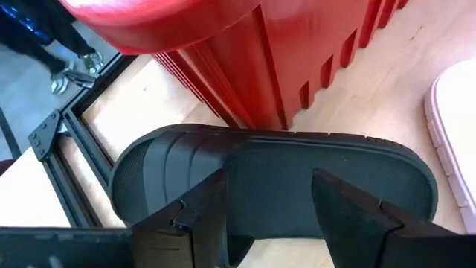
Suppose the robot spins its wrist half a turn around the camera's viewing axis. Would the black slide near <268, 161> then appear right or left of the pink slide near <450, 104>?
right
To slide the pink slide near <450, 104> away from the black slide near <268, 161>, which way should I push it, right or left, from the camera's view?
right
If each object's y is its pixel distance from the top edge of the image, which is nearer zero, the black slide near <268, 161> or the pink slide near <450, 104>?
the pink slide
